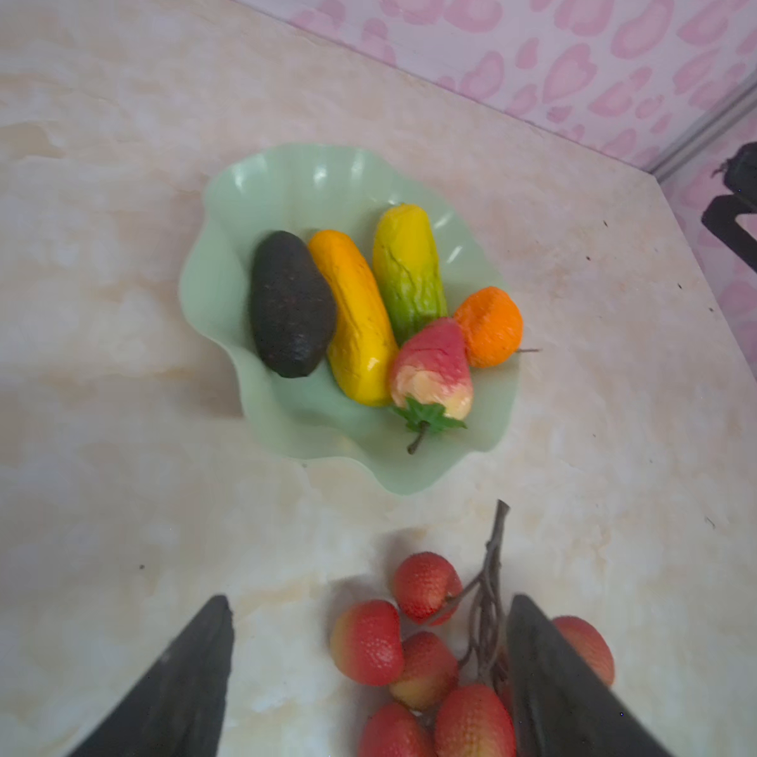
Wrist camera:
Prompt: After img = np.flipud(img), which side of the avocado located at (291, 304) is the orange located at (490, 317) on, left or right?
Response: right

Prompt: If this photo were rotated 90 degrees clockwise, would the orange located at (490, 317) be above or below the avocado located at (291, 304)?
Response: below

